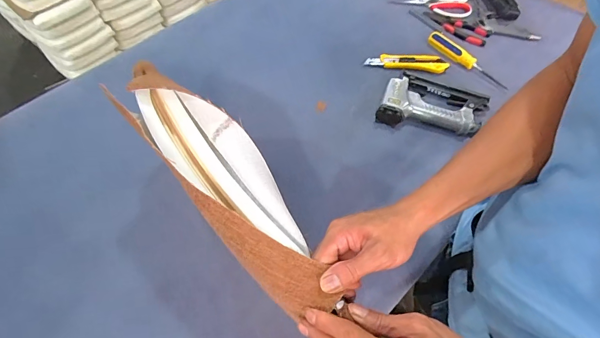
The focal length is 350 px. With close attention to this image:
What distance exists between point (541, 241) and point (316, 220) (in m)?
0.35

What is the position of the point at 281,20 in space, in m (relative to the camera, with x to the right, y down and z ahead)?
(-0.044, -0.357, 0.842)

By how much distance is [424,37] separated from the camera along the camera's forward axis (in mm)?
787

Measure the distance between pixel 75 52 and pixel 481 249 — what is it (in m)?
1.58

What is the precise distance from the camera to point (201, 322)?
492 millimetres

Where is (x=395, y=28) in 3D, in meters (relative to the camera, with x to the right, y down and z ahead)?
(0.222, -0.325, 0.813)

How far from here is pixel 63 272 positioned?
530 mm

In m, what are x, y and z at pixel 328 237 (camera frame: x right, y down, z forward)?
(0.028, 0.066, 0.343)

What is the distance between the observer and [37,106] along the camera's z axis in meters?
0.72

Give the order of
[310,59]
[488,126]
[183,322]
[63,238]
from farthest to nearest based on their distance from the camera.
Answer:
[310,59], [63,238], [183,322], [488,126]

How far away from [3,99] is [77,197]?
1.73 m

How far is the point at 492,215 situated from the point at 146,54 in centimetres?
69.8

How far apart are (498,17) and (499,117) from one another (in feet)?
1.95

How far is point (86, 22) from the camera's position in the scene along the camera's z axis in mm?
1356

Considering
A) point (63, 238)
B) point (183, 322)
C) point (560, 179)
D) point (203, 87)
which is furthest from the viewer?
point (203, 87)

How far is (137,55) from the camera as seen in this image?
0.73 m

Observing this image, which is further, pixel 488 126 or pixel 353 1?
pixel 353 1

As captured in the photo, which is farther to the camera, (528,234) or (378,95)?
(378,95)

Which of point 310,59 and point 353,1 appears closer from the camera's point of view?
point 310,59

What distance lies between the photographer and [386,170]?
2.072 feet

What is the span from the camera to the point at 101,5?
1.35m

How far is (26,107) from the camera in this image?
721mm

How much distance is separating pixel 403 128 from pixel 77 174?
0.59 m
